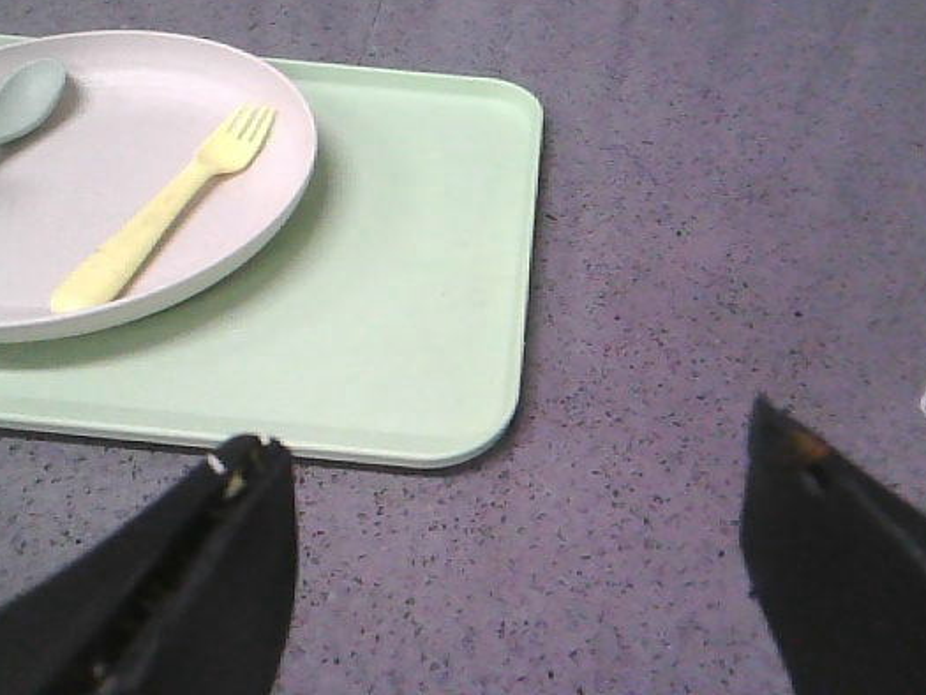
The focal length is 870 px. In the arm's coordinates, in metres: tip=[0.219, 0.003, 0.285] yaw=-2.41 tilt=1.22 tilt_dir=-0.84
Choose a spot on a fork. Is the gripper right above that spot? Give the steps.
Fork: pixel (231, 147)
Going straight down, the gripper lands: below the image
Gap right in the image: about -0.142 m
Gap up in the image: about 0.315 m
Image right, in the arm's axes = (cos(yaw), sin(yaw)) = (cos(-2.41), sin(-2.41)) = (-0.744, -0.668)
Image up, in the arm's axes = (-sin(yaw), cos(yaw)) = (0.668, -0.744)
Move = gap right * image right + gap up * image up = -0.142 * (-0.744, -0.668) + 0.315 * (0.668, -0.744) = (0.316, -0.140) m
New position = tip + move = (0.219, 0.003) + (0.316, -0.140) = (0.535, -0.137) m
Length of the move = sqrt(0.316^2 + (-0.140)^2) = 0.346 m
Lined up (within 0.02 m)? 0.346 >= 0.02, so no
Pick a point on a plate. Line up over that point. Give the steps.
Plate: pixel (29, 209)
Going straight down, the gripper lands: below the image
Gap right in the image: about -0.226 m
Gap up in the image: about 0.262 m
Image right, in the arm's axes = (cos(yaw), sin(yaw)) = (cos(-2.41), sin(-2.41)) = (-0.744, -0.668)
Image up, in the arm's axes = (-sin(yaw), cos(yaw)) = (0.668, -0.744)
Move = gap right * image right + gap up * image up = -0.226 * (-0.744, -0.668) + 0.262 * (0.668, -0.744) = (0.343, -0.044) m
New position = tip + move = (0.219, 0.003) + (0.343, -0.044) = (0.562, -0.041) m
Length of the move = sqrt(0.343^2 + (-0.044)^2) = 0.346 m
Lined up to begin with (within 0.02 m)? 0.346 >= 0.02, so no
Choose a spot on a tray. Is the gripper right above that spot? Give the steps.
Tray: pixel (365, 341)
Going straight down, the gripper lands: below the image
Gap right in the image: about -0.058 m
Gap up in the image: about 0.185 m
Image right, in the arm's axes = (cos(yaw), sin(yaw)) = (cos(-2.41), sin(-2.41)) = (-0.744, -0.668)
Image up, in the arm's axes = (-sin(yaw), cos(yaw)) = (0.668, -0.744)
Move = gap right * image right + gap up * image up = -0.058 * (-0.744, -0.668) + 0.185 * (0.668, -0.744) = (0.167, -0.099) m
New position = tip + move = (0.219, 0.003) + (0.167, -0.099) = (0.386, -0.096) m
Length of the move = sqrt(0.167^2 + (-0.099)^2) = 0.194 m
Lined up (within 0.02 m)? 0.194 >= 0.02, so no
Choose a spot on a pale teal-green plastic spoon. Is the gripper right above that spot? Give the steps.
Pale teal-green plastic spoon: pixel (29, 96)
Going straight down, the gripper lands: below the image
Gap right in the image: about -0.253 m
Gap up in the image: about 0.340 m
Image right, in the arm's axes = (cos(yaw), sin(yaw)) = (cos(-2.41), sin(-2.41)) = (-0.744, -0.668)
Image up, in the arm's axes = (-sin(yaw), cos(yaw)) = (0.668, -0.744)
Move = gap right * image right + gap up * image up = -0.253 * (-0.744, -0.668) + 0.340 * (0.668, -0.744) = (0.415, -0.084) m
New position = tip + move = (0.219, 0.003) + (0.415, -0.084) = (0.634, -0.081) m
Length of the move = sqrt(0.415^2 + (-0.084)^2) = 0.423 m
Lined up (within 0.02 m)? 0.423 >= 0.02, so no
